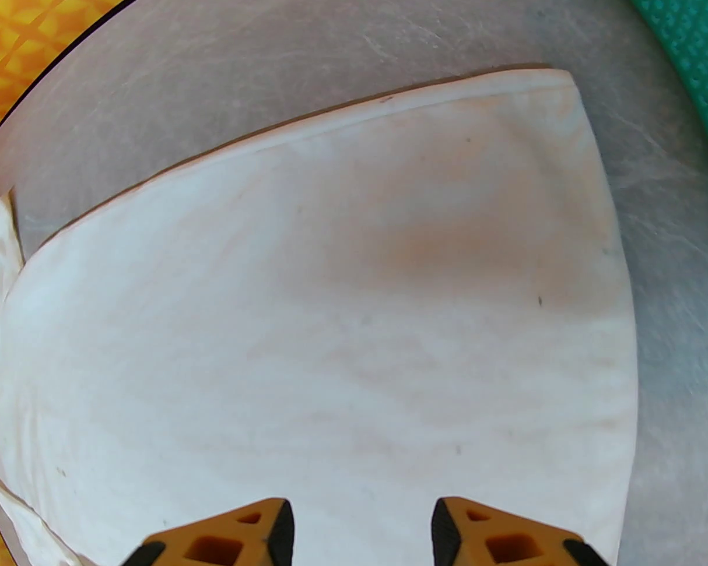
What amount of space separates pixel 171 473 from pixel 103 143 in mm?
220

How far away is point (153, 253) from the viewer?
195 millimetres

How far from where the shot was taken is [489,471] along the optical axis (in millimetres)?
150

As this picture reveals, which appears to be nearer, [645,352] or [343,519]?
[645,352]

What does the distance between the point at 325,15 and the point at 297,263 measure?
139 mm

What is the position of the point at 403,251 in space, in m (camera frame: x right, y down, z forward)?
(0.021, -0.013, 0.163)

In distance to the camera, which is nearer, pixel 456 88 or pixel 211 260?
pixel 456 88

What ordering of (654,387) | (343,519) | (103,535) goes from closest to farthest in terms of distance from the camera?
(654,387)
(343,519)
(103,535)

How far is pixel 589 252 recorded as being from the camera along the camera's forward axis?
0.14 metres

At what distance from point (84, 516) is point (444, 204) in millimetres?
353

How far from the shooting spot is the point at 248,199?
0.593ft

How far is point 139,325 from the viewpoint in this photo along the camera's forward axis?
0.644 feet

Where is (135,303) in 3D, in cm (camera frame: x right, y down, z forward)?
(-12.5, 1.0, 19.8)

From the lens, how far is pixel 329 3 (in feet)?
0.57

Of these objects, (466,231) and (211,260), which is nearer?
(466,231)

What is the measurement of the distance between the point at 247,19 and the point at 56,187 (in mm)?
191

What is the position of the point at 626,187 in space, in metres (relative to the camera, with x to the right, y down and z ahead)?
(0.122, -0.045, 0.138)

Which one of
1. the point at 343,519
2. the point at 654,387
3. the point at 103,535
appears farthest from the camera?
the point at 103,535

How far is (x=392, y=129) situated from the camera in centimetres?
16.5

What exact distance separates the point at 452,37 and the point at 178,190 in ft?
0.54

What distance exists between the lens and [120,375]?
0.20 meters

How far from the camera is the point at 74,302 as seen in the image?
0.21 m

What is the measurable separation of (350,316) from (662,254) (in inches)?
5.85
